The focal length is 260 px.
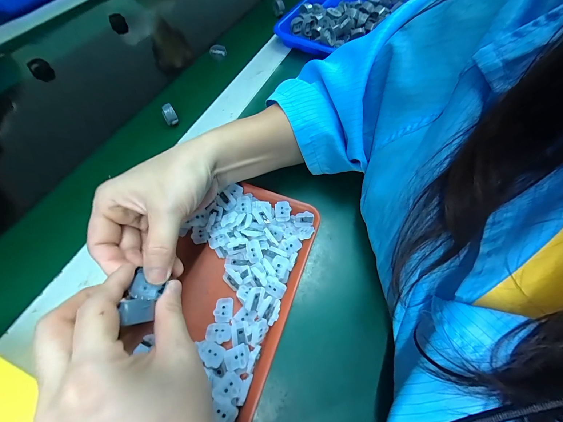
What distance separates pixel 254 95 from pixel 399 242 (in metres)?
0.317

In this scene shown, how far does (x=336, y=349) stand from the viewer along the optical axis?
24.6 centimetres

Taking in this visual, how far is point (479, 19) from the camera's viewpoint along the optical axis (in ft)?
0.587

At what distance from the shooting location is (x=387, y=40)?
0.227m

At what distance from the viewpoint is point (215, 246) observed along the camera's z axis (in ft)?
0.860

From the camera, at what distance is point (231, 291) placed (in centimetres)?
24.7

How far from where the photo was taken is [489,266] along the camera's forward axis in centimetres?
15.9

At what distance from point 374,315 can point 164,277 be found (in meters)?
0.200

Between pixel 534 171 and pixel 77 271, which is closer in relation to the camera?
pixel 534 171

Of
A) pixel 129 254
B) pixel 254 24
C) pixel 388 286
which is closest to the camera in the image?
pixel 129 254

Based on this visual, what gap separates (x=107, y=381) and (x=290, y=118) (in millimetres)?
237

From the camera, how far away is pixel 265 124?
9.74 inches

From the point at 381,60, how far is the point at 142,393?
11.55 inches

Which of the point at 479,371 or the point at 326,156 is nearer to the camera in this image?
the point at 479,371

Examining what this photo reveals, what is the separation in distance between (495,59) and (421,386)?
20.2 cm

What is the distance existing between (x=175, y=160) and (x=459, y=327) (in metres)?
0.216

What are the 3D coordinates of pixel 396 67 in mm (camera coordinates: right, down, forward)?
(98, -121, 219)

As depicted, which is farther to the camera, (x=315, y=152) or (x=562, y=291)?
(x=315, y=152)

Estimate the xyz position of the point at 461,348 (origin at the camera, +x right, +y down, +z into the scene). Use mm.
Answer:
(106, 81, 152)

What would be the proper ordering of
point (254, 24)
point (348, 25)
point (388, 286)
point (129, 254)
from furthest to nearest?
point (254, 24), point (348, 25), point (388, 286), point (129, 254)

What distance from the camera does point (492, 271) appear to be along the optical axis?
156mm

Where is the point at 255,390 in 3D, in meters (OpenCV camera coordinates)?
(-0.020, 0.138, 0.199)

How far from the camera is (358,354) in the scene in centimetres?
23.9
